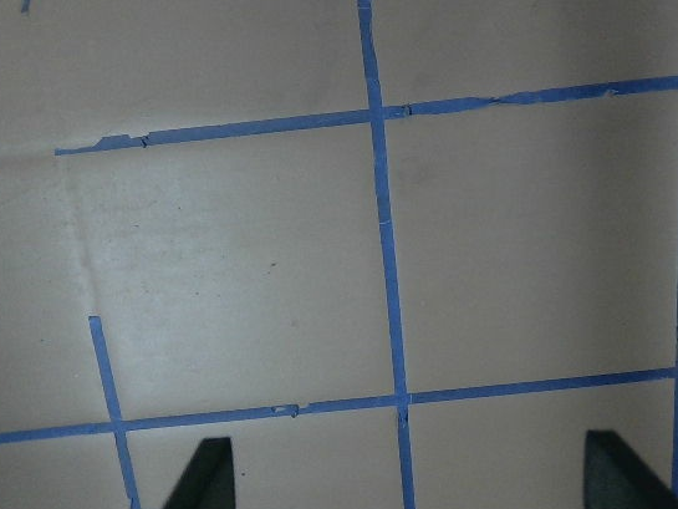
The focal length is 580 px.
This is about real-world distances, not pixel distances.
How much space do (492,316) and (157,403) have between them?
295mm

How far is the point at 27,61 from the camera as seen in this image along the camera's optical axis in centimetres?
44.0

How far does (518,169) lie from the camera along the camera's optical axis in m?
0.447

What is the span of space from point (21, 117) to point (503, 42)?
1.217 ft

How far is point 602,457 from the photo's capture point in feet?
0.435

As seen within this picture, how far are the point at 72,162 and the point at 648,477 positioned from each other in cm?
45.1

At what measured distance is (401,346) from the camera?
0.487 meters

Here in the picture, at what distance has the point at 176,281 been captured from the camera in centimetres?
48.0

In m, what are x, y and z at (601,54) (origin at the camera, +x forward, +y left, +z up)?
(0.423, -0.197, 0.150)

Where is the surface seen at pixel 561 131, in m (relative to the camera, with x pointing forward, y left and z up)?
(0.438, -0.172, 0.095)

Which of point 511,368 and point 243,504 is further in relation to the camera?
point 243,504

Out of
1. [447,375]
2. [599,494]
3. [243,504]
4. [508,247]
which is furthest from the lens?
[243,504]

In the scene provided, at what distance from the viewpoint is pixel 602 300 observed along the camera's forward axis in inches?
18.54

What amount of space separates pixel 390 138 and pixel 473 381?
8.56 inches

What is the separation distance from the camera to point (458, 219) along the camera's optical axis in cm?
45.8

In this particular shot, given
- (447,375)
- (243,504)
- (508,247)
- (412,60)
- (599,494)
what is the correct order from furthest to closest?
(243,504), (447,375), (508,247), (412,60), (599,494)

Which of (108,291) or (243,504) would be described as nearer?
(108,291)

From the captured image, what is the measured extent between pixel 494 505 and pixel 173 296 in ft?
1.113

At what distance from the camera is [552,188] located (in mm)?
449

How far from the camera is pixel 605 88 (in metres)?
0.429

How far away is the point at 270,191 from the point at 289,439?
21.9 centimetres

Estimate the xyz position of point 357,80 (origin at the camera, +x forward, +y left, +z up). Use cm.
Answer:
(43.4, -1.4, 13.2)

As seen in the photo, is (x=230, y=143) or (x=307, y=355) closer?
(x=230, y=143)
